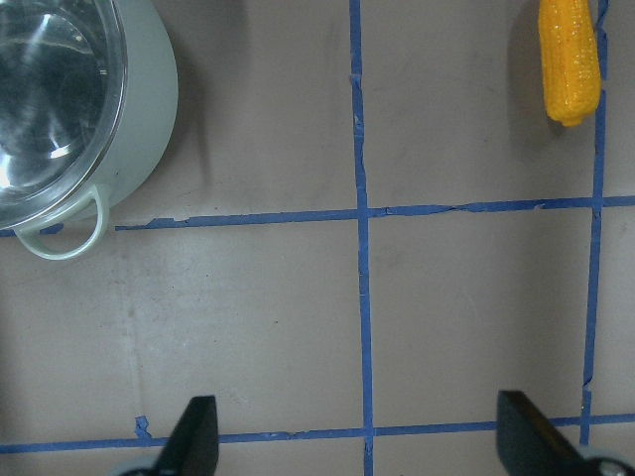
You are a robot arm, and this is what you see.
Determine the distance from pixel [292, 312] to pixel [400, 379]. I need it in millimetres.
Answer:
135mm
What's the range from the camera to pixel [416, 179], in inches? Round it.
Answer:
18in
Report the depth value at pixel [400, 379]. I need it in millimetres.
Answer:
484mm
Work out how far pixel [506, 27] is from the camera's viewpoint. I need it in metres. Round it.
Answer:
0.43m
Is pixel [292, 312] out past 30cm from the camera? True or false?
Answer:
True
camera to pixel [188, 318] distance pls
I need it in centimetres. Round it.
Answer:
47cm
